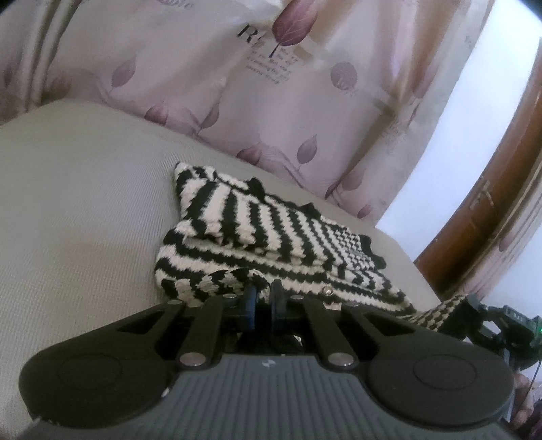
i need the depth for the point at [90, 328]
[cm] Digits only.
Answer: 13.9
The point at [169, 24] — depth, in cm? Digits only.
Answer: 38.7
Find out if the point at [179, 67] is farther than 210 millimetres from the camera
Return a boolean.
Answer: True
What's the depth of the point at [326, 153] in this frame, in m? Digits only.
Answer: 0.653
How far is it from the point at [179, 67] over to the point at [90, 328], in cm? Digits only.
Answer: 52.6
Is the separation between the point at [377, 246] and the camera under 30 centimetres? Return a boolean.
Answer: False
